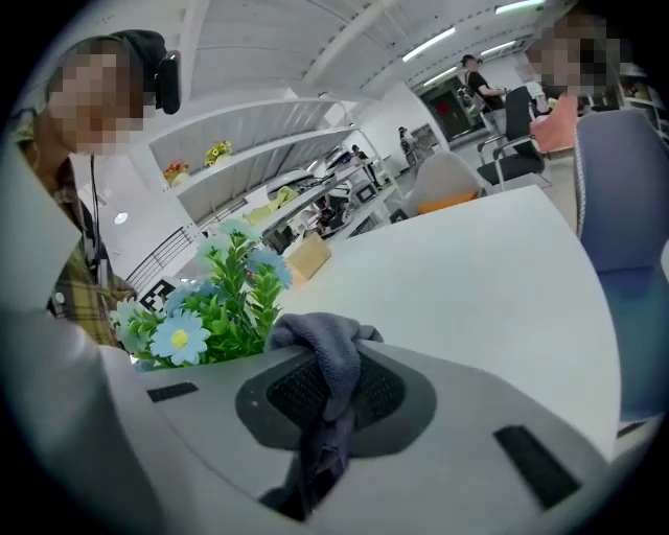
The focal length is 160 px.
The point at x=435, y=242 is how far from the camera in metres? Estimated at 0.221 meters.
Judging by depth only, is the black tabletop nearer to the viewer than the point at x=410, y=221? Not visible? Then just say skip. skip
Any idea how far the point at x=309, y=255 is from the point at x=480, y=265 in metres? Looks like 0.371 meters.
